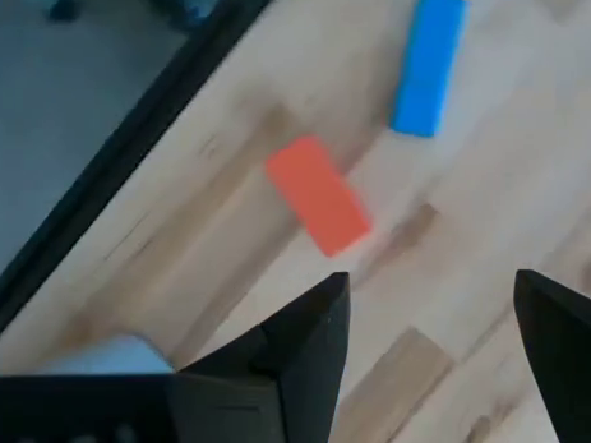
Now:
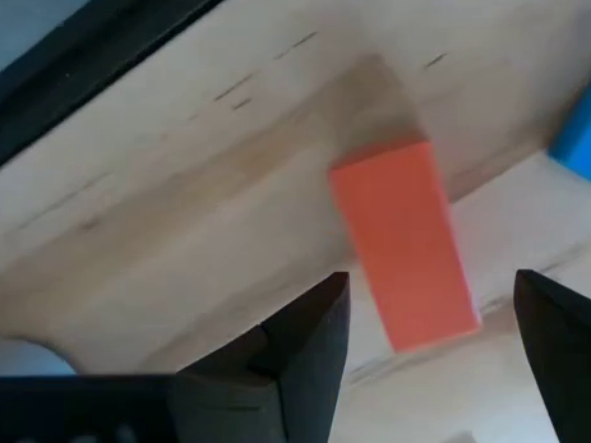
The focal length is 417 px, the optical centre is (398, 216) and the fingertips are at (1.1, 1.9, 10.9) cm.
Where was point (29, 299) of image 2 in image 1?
[119, 303]
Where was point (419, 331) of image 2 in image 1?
[338, 242]
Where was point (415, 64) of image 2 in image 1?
[301, 101]
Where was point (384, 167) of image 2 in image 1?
[291, 153]
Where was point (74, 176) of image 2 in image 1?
[133, 217]
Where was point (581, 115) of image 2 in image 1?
[397, 100]
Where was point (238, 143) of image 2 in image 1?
[217, 174]
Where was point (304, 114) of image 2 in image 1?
[249, 146]
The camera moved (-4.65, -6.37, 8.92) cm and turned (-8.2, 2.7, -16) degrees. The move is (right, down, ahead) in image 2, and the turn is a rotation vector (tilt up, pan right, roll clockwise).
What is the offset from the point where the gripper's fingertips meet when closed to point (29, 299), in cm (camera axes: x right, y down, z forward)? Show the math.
In image 1: (119, 303)
Lens distortion: small
Without the rotation = (119, 303) rotated by (8.2, -2.7, 16) degrees = (86, 160)
Shift in y = 160 - 299 = -139 px
Pixels from centre = 160 - 216 = -56 px
Depth = (focal length * move down - pixels from centre * move ahead) / shift = (417 * (-6.37) - (-56) * 8.92) / (-139) = (-2656.29 - (-499.52)) / (-139) = -2156.77 / (-139) = 15.5 cm
Right of the camera: about -13.9 cm
Down from the camera: about 3.1 cm
Offset = (right, down, depth) - fingertips = (-13.9, 3.1, 15.5) - (1.1, 1.9, 10.9) = (-15.0, 1.2, 4.6) cm
Would the fingertips close on that exact spot? no
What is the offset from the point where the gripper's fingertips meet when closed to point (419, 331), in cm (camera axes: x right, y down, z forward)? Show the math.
In image 1: (338, 242)
Lens distortion: small
Without the rotation = (338, 242) rotated by (8.2, -2.7, 16) degrees = (321, 162)
Shift in y = 162 - 331 = -169 px
Pixels from centre = 162 - 216 = -54 px
Depth = (focal length * move down - pixels from centre * move ahead) / shift = (417 * (-6.37) - (-54) * 8.92) / (-169) = (-2656.29 - (-481.68)) / (-169) = -2174.61 / (-169) = 12.9 cm
Right of the camera = (x - centre x) * depth / focal length = (419 - 398) * 12.9 / 417 = 0.6 cm
Down from the camera = (y - centre y) * depth / focal length = (331 - 216) * 12.9 / 417 = 3.6 cm
Offset = (right, down, depth) - fingertips = (0.6, 3.6, 12.9) - (1.1, 1.9, 10.9) = (-0.5, 1.7, 2.0) cm
Would the fingertips close on that exact spot? no
